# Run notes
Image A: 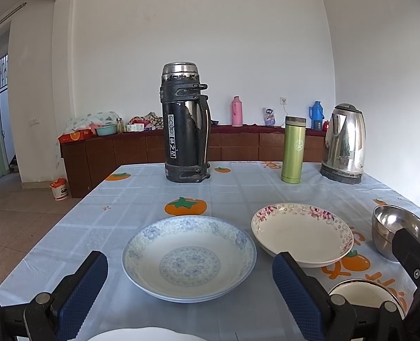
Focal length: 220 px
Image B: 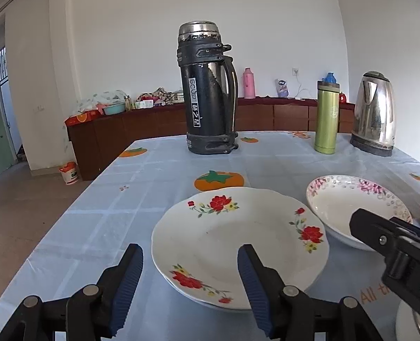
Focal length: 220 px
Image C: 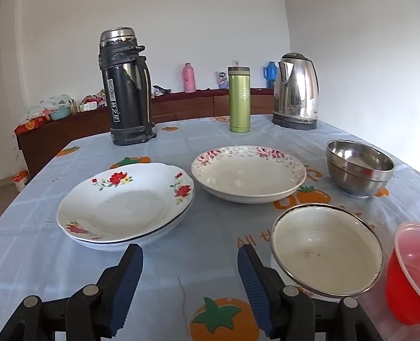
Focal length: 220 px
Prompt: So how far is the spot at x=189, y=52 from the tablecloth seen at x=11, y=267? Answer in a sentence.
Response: The distance separating the spot at x=189, y=52 and the tablecloth seen at x=11, y=267 is roughly 263.2 centimetres.

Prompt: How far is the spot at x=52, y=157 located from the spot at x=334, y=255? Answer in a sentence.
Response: The Euclidean distance from the spot at x=52, y=157 to the spot at x=334, y=255 measures 272.5 centimetres.

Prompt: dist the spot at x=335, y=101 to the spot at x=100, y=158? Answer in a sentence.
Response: In the real scene, the spot at x=335, y=101 and the spot at x=100, y=158 are separated by 226.5 centimetres, point to point.

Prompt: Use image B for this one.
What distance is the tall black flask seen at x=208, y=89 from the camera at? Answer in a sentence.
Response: The depth of the tall black flask seen at x=208, y=89 is 46.9 centimetres.

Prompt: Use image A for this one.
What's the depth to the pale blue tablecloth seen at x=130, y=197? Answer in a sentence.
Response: Seen from the camera, the pale blue tablecloth seen at x=130, y=197 lies at a depth of 49.9 centimetres.

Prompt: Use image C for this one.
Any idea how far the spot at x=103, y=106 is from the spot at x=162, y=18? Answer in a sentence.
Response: As the crow flies, the spot at x=103, y=106 to the spot at x=162, y=18 is 127.2 centimetres.

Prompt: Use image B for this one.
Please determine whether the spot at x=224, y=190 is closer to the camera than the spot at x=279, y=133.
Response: Yes.

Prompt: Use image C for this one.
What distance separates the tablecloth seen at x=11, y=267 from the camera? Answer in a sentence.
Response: Seen from the camera, the tablecloth seen at x=11, y=267 lies at a depth of 16.2 centimetres.

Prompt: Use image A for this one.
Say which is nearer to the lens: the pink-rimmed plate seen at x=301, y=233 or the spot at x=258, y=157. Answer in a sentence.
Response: Of the pink-rimmed plate seen at x=301, y=233 and the spot at x=258, y=157, the shallower in depth is the pink-rimmed plate seen at x=301, y=233.

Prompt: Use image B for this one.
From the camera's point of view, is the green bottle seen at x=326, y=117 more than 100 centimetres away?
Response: No.

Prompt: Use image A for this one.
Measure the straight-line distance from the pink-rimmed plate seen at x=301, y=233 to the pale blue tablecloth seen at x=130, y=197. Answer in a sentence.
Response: The straight-line distance between the pink-rimmed plate seen at x=301, y=233 and the pale blue tablecloth seen at x=130, y=197 is 39.3 centimetres.

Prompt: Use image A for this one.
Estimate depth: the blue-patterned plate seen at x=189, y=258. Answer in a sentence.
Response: In camera coordinates, the blue-patterned plate seen at x=189, y=258 has a depth of 28.1 centimetres.

